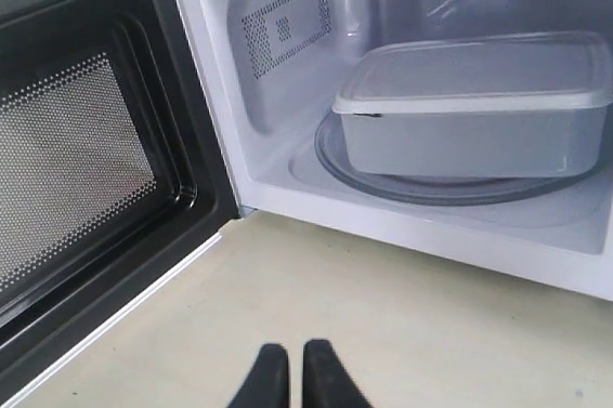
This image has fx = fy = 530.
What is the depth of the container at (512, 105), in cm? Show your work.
Actual span ≈ 17.5 cm
Opposite edges: (335, 104), (610, 104)
Span in the image = 610 - 335 = 275 px
Depth = focal length * actual span / span in the image = 530 * 17.5 / 275 = 33.7 cm
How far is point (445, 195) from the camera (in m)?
0.389
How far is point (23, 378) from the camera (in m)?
0.371
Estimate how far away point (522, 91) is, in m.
0.343
